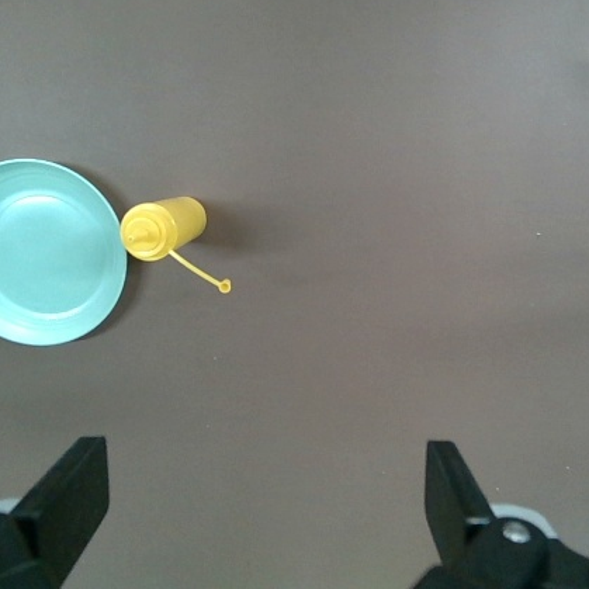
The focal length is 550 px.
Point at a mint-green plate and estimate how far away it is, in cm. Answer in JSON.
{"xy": [30, 245], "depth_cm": 58.6}
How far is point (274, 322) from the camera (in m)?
0.602
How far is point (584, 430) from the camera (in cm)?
62.2
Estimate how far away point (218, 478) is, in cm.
63.5
